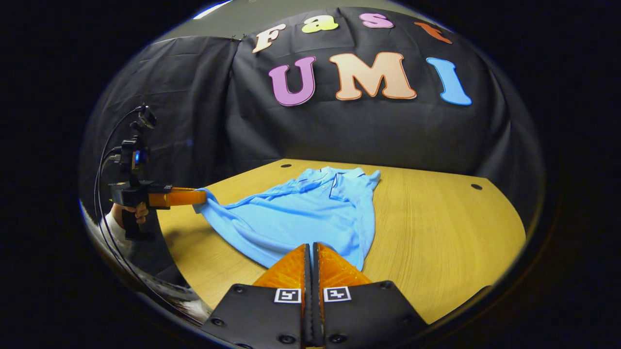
Which is the more faraway one, pixel [415, 211] or pixel [247, 155]?
Answer:
Pixel [247, 155]
farther from camera: pixel [369, 74] or pixel [200, 199]?
Answer:
Pixel [369, 74]
How far does pixel [223, 77] lie from the point of view of this shot?
Answer:
Approx. 0.754 m
